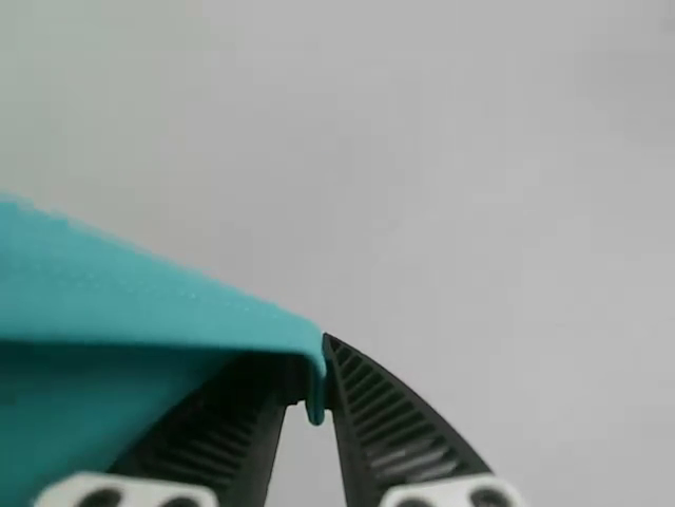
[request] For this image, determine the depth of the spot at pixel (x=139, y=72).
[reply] about 483 millimeters
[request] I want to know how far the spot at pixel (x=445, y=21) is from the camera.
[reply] about 473 millimeters
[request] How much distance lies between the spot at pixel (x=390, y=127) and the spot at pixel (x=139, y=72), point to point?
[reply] about 260 millimeters
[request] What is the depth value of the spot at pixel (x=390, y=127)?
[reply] about 460 millimeters
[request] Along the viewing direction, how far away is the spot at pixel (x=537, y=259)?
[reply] about 429 millimeters
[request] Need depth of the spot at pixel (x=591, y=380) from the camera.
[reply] about 409 millimeters
